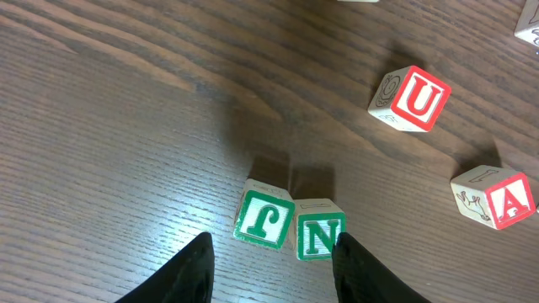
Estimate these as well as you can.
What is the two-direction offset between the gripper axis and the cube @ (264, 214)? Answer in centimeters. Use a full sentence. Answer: To center the cube @ (264, 214) on the tool axis, the gripper moves 0.3 cm to the left and 2.9 cm down.
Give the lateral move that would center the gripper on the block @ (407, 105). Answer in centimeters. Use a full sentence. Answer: To line the gripper up with the block @ (407, 105), it needs to move 8.1 cm to the right.
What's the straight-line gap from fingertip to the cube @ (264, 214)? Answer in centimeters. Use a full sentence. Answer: The gap between the jaw tips and the cube @ (264, 214) is about 6.2 cm.
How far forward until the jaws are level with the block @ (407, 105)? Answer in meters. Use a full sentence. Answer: Only counting the approach direction, the block @ (407, 105) is forward of the fingertip plane by 0.086 m.
